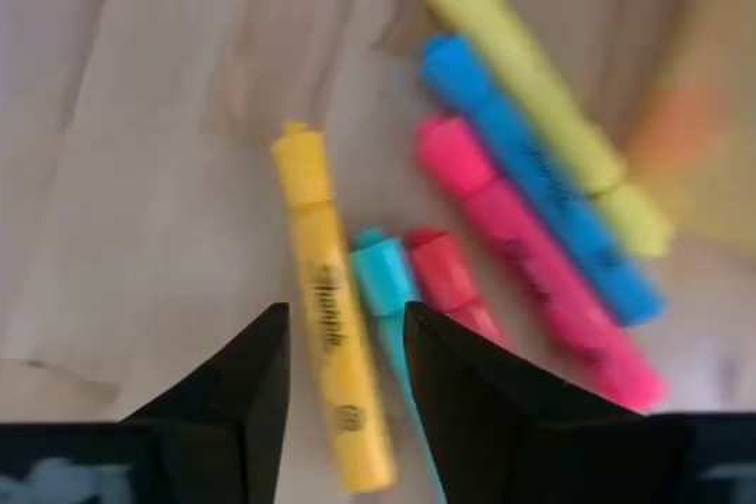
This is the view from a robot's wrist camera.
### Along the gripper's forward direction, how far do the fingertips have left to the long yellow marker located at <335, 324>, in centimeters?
3 cm

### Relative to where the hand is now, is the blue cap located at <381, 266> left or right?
right

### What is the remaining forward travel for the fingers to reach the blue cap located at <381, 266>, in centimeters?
4 cm

